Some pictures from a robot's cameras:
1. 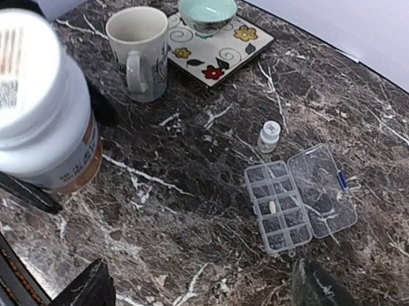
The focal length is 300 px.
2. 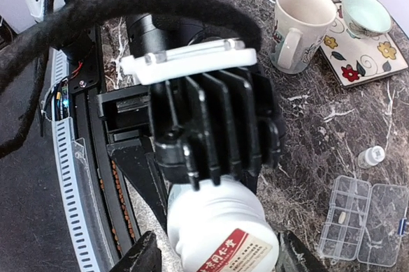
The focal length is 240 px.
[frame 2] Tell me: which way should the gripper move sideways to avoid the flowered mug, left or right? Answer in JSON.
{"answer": "left"}
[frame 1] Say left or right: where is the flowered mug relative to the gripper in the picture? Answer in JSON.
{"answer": "left"}
